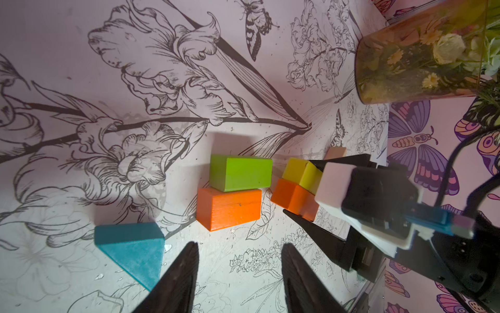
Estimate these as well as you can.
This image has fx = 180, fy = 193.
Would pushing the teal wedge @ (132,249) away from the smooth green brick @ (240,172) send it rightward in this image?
No
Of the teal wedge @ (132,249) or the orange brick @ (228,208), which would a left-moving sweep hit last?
The teal wedge
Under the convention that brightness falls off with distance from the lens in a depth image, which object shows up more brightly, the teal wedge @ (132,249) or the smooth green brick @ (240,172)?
The teal wedge
